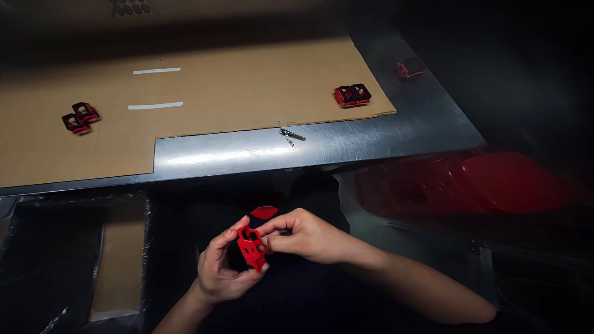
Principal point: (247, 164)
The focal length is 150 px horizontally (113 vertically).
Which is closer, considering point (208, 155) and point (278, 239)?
point (278, 239)

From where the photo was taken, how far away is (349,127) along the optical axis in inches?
12.75

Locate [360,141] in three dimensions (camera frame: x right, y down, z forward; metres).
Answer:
(0.240, -0.065, 0.313)

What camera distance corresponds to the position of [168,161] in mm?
310

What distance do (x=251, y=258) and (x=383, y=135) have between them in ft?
1.305

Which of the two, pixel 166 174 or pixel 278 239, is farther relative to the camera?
pixel 166 174

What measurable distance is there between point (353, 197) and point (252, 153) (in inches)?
44.00

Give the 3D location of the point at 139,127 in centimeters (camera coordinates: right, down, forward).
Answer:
(-24.8, -10.9, 33.5)

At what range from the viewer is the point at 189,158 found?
310 mm

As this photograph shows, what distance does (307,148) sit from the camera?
0.308 meters

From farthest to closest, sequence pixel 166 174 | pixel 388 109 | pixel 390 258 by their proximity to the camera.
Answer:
pixel 388 109
pixel 166 174
pixel 390 258

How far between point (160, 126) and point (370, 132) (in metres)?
0.466

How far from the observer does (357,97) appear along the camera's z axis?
0.325 metres

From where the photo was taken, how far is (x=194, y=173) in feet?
0.990

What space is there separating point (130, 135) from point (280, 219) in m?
0.384

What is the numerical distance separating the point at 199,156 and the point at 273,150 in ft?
0.516

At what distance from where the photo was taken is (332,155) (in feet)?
0.999

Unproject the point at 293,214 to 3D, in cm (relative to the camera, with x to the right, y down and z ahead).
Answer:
(6.4, 9.5, 20.7)

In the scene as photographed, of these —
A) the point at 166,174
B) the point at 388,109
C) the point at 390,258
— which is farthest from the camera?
the point at 388,109

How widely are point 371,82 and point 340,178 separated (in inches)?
35.69

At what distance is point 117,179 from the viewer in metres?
0.303

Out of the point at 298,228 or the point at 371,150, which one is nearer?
the point at 298,228

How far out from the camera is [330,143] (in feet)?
1.021
